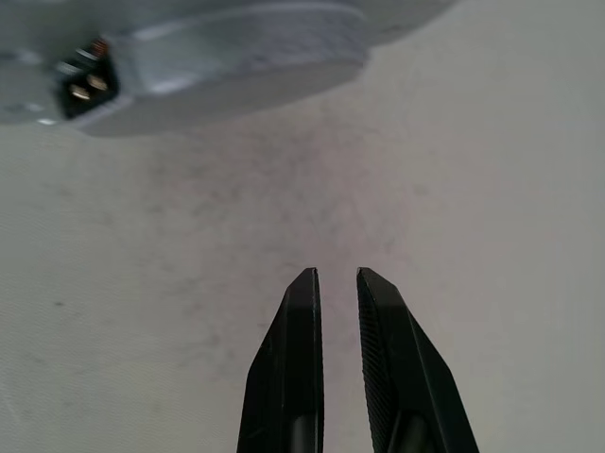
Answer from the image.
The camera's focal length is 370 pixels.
Please tell me whether pixel [396, 404] or pixel [331, 221] is farther from the camera.
Pixel [331, 221]

From the camera's point of view, which is nearer: pixel [355, 202] or pixel [69, 270]?
Pixel [69, 270]

How far does the camera sit from pixel [435, 402]?
6.2 cm

Please tell me the depth of pixel [309, 142] as seen from the camera.
16.3 cm

Pixel [259, 365] is how far from the camera?
7.0 cm

How far apart are pixel [396, 404] and pixel [259, 365] in real space, point to point?
2.5 cm

Using depth, how far is pixel [435, 402] from pixel [331, 221]?
11.0 cm

